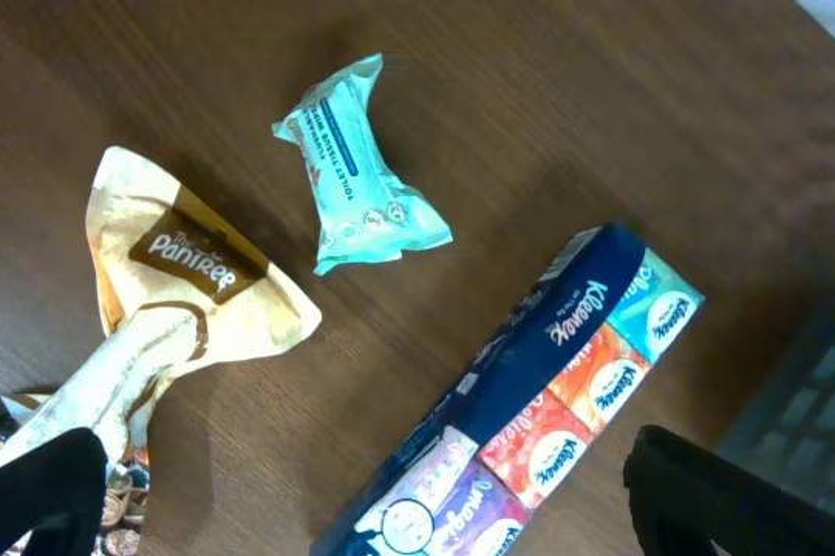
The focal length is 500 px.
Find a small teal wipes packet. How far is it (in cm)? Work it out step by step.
Position in the image: (357, 167)
Opposite edges: (316, 85), (387, 261)
Size in the image = √((387 - 316)² + (261 - 85)²) = 190 px
True size ≈ 11.1 cm
Distance = focal length × true size / size in the image = 500 × 11.1 / 190 = 29.2 cm
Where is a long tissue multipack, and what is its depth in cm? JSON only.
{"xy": [540, 417], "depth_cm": 27.4}
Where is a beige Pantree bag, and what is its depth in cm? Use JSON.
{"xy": [175, 294], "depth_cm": 26.3}
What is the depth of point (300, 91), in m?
0.332
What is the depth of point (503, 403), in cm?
27.2
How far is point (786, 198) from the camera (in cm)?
37.6
